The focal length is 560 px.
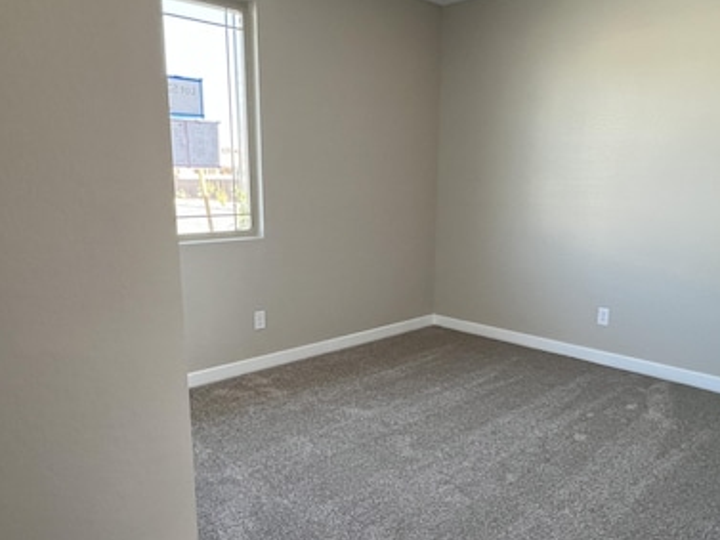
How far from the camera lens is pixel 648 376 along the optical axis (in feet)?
12.1

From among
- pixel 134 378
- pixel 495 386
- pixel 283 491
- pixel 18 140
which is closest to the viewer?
pixel 18 140

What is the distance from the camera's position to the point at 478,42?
175 inches

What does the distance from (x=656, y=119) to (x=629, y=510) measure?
8.19ft

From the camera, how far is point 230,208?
12.0ft

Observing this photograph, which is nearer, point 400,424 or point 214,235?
point 400,424

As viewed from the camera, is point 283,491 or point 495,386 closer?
point 283,491

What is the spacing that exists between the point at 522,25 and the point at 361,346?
2663 mm

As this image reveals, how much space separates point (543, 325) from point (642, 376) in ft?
2.67

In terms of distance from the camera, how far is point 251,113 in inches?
143

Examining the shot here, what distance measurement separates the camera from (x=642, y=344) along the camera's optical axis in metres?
3.75

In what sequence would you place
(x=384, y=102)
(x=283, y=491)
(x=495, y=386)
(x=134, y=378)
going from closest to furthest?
(x=134, y=378)
(x=283, y=491)
(x=495, y=386)
(x=384, y=102)

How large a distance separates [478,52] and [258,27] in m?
1.80

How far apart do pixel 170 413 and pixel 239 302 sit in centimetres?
249

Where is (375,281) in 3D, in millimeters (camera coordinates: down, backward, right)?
(99, -4526, 128)

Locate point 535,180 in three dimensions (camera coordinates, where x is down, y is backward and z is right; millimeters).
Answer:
(-665, -4213, 1320)

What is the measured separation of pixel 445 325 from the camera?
196 inches

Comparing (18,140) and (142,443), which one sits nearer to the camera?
(18,140)

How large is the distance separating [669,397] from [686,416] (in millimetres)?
280

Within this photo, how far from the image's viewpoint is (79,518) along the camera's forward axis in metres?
1.13

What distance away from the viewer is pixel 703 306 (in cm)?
345

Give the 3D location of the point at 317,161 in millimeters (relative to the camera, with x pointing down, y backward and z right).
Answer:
(-754, -3980, -289)

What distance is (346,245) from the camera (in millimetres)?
4277
